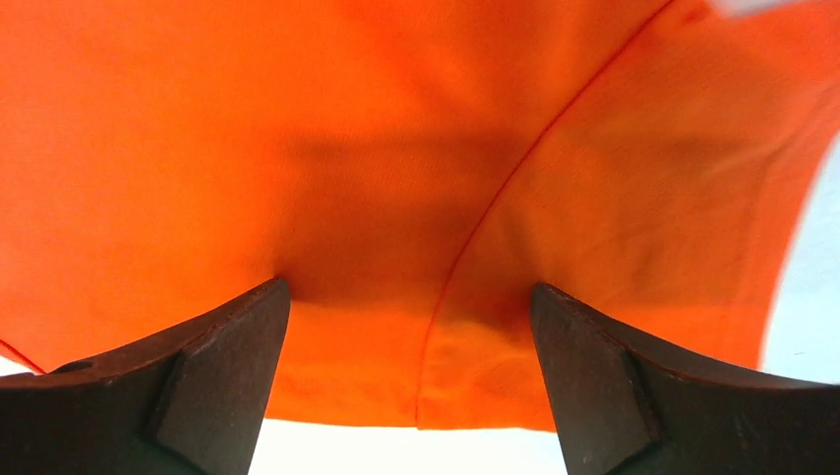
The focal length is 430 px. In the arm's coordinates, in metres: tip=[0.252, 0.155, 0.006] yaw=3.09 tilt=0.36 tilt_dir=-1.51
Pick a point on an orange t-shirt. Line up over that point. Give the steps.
Orange t-shirt: pixel (418, 155)
Spot straight below the gripper: (408, 289)
Gap right in the picture ≈ 0.003 m
Gap up in the picture ≈ 0.049 m
Picture right, in the arm's axes = (cos(yaw), sin(yaw)) = (cos(3.09), sin(3.09)) = (-0.999, 0.052)
Picture up, in the arm's axes = (-sin(yaw), cos(yaw)) = (-0.052, -0.999)
Move = gap right * picture right + gap up * picture up = 0.003 * (-0.999, 0.052) + 0.049 * (-0.052, -0.999) = (-0.006, -0.049) m
Goal = tip + move = (0.252, 0.155) + (-0.006, -0.049) = (0.246, 0.106) m
Length of the move = sqrt((-0.006)^2 + (-0.049)^2) = 0.049 m
Already lined up (within 0.02 m)? 0.049 >= 0.02, so no
